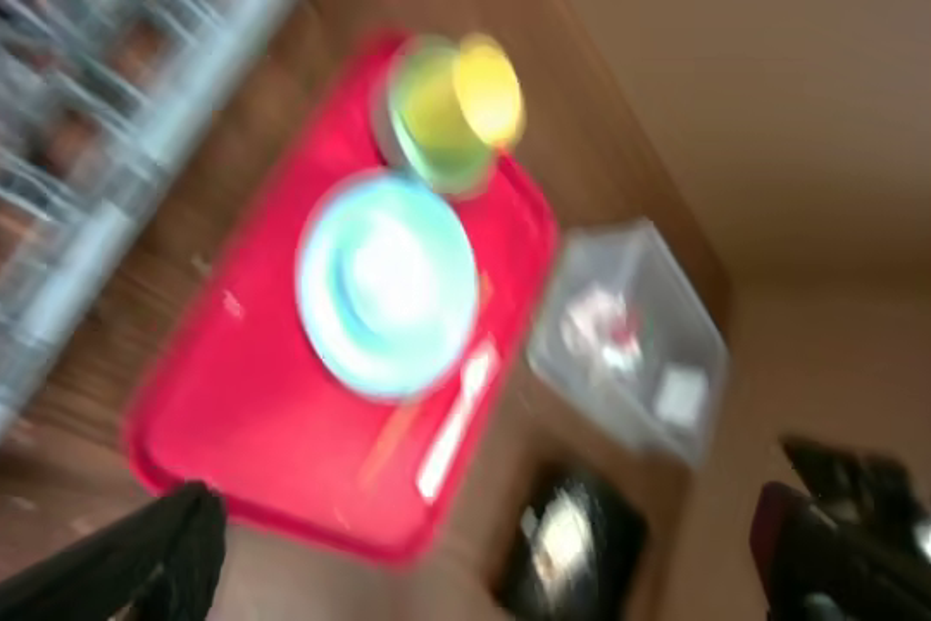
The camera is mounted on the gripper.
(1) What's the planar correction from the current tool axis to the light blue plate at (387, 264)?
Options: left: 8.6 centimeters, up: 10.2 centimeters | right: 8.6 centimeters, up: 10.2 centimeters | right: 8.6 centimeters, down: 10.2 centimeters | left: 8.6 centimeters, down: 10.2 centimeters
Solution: left: 8.6 centimeters, down: 10.2 centimeters
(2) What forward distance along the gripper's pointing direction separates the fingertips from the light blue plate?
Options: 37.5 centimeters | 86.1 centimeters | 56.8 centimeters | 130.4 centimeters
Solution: 37.5 centimeters
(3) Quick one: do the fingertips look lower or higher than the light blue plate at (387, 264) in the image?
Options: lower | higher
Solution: lower
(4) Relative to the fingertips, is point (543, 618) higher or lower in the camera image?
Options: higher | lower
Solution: lower
